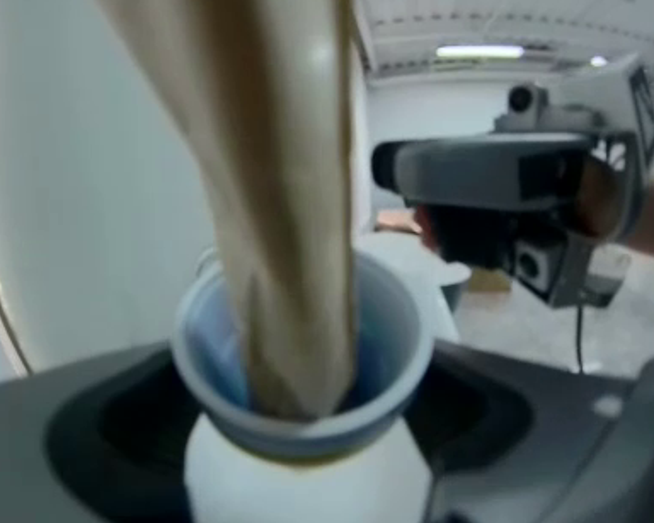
Find the distance between the spot at (87, 21) and the camera. Give it in metres. A rough figure will do.
0.23
So how far away from us is the pale blue flared collar at (261, 430) in this picture? Give it in metres. A rough figure will do.
0.05
Who's closer to the camera, the spot at (91, 164) or the spot at (477, 162)?
spot at (477, 162)
camera to the spot at (465, 53) distance pls
Give it in metres. A rough figure will do.
2.55
